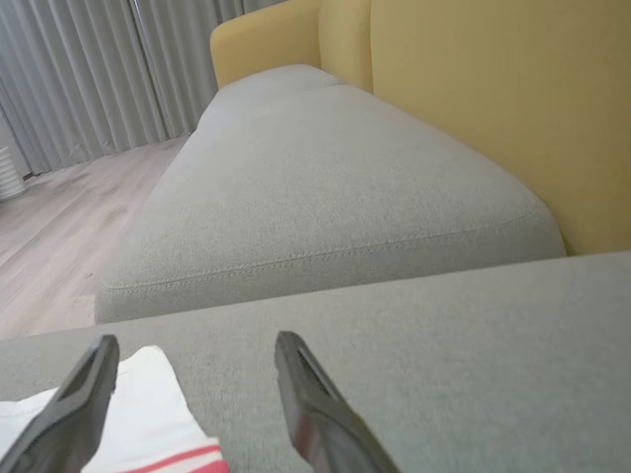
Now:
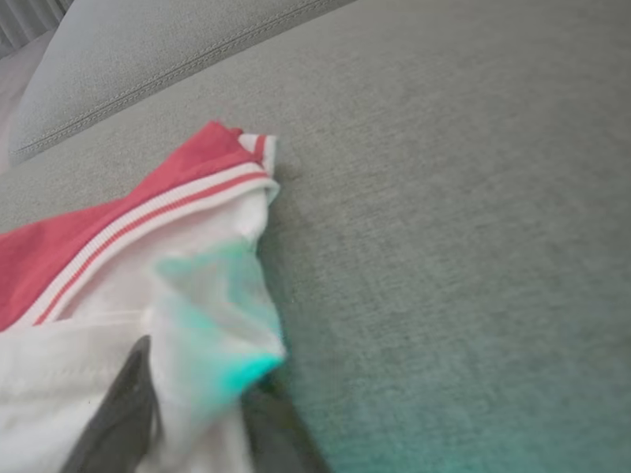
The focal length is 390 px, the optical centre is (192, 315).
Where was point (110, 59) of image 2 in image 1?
[210, 237]
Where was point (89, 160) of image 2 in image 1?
[189, 387]
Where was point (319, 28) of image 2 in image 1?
[417, 320]
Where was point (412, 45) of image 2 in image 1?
[511, 403]
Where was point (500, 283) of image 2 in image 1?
out of view
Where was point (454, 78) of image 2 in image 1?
out of view
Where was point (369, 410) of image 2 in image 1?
out of view
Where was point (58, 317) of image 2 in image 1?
out of view
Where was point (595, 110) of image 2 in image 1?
out of view
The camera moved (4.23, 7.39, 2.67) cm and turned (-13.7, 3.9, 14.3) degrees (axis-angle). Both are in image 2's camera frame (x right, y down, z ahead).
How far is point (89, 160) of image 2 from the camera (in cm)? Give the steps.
In image 1: (189, 387)
Lens distortion: small
Without the rotation = (189, 387) rotated by (13.7, -3.9, -14.3) degrees = (169, 296)
Disparity in y = 296 - 160 = 136 px
Pixels from centre = 296 - 315 = -19 px
Depth = (focal length * move down - pixels from centre * move ahead) / disparity = (390 * 7.39 - (-19) * 2.67) / 136 = (2882.1 - (-50.73)) / 136 = 2932.83 / 136 = 21.6 cm
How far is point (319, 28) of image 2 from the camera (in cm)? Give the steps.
In image 1: (417, 320)
Lens distortion: small
Without the rotation = (417, 320) rotated by (13.7, -3.9, -14.3) degrees = (374, 174)
Disparity in y = 174 - 28 = 146 px
Pixels from centre = 174 - 315 = -141 px
Depth = (focal length * move down - pixels from centre * move ahead) / disparity = (390 * 7.39 - (-141) * 2.67) / 146 = (2882.1 - (-376.47)) / 146 = 3258.57 / 146 = 22.3 cm
